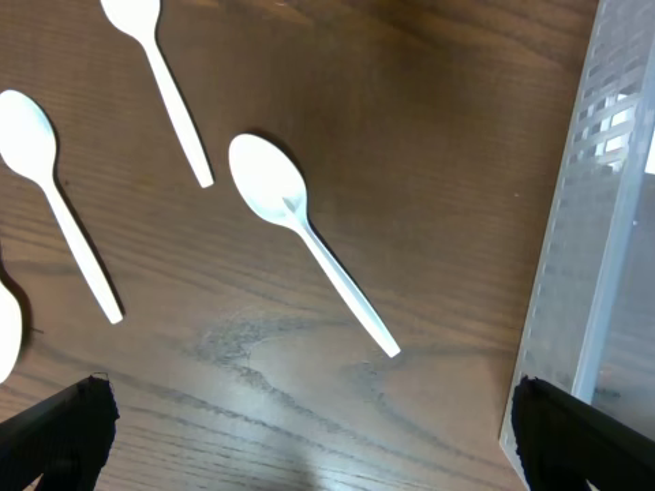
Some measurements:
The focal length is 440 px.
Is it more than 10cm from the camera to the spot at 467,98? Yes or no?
Yes

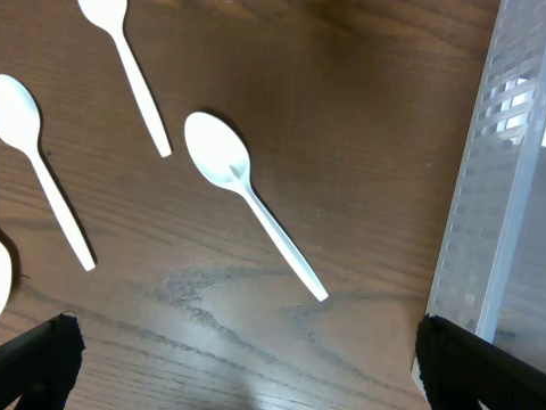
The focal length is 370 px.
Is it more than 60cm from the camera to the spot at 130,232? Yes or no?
No

